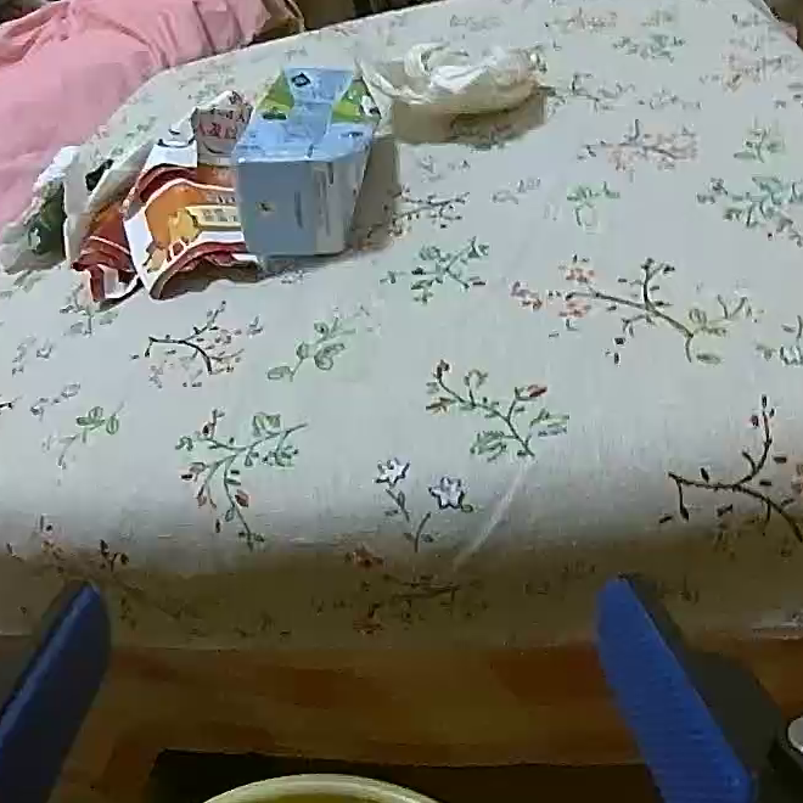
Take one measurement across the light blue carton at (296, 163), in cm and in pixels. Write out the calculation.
Actual span ≈ 5.3 cm
Opposite edges: (235, 163), (366, 163)
Apparent span = 366 − 235 = 131 px
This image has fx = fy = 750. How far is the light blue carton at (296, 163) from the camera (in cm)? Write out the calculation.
Distance from the camera = focal length × actual span ÷ apparent span = 750 × 5.3 ÷ 131 = 30.3 cm
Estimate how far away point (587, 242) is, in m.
0.27
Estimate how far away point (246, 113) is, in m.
0.39
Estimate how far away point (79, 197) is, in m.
0.38
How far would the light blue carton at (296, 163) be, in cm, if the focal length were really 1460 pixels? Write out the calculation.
Distance from the camera = focal length × actual span ÷ apparent span = 1460 × 5.3 ÷ 131 = 59.1 cm
